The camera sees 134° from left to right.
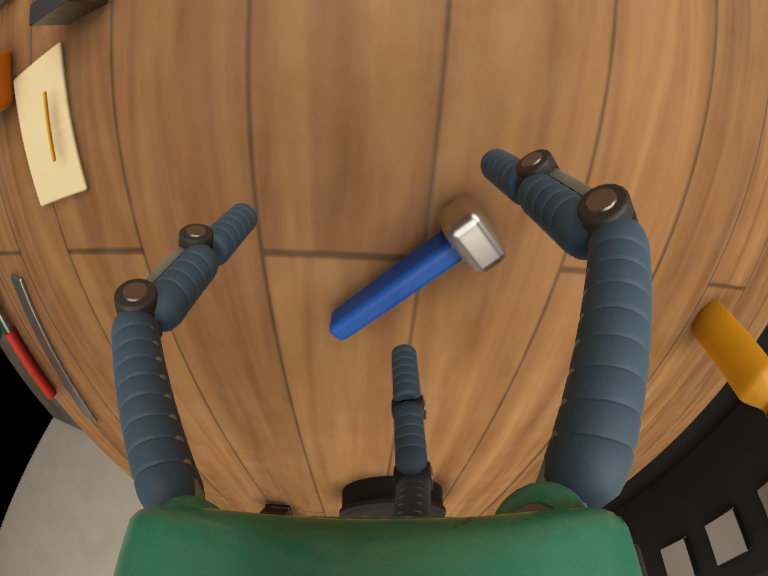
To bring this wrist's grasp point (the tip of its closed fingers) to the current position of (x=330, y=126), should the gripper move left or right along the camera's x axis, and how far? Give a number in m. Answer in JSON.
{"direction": "left", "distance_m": 0.032}

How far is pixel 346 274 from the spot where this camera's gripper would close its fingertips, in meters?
0.089

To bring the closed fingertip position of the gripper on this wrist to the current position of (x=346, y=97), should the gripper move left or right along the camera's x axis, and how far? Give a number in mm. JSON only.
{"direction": "left", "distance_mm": 21}

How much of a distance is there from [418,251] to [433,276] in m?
0.022

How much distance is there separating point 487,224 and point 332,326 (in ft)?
0.444

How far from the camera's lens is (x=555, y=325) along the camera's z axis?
0.283 metres

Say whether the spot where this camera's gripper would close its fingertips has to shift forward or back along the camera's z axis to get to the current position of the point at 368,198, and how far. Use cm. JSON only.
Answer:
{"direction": "forward", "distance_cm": 5.0}

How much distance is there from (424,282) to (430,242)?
0.028m

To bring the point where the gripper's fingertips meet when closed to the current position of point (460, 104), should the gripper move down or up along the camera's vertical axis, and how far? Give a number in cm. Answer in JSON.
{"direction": "up", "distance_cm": 9.7}

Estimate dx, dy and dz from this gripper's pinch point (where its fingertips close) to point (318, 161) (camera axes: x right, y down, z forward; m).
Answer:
(-0.041, -0.065, 0.035)

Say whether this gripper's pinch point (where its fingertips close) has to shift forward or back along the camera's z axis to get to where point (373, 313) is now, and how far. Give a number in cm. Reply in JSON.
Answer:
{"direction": "forward", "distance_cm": 7.1}

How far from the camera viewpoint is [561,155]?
195mm

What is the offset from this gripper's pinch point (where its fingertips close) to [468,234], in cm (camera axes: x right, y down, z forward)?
(5.3, -1.4, 2.4)

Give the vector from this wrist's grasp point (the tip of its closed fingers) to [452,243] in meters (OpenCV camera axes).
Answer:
(0.044, -0.009, 0.031)

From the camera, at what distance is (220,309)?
0.889 ft

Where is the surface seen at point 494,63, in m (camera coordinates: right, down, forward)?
(0.068, -0.139, 0.163)

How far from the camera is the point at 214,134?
0.611ft

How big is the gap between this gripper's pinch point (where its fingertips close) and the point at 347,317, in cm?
8.9

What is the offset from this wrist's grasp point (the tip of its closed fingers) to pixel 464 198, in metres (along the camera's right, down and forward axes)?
(0.054, -0.040, 0.038)

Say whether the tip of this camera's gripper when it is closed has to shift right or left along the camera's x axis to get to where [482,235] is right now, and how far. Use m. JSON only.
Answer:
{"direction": "right", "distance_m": 0.061}
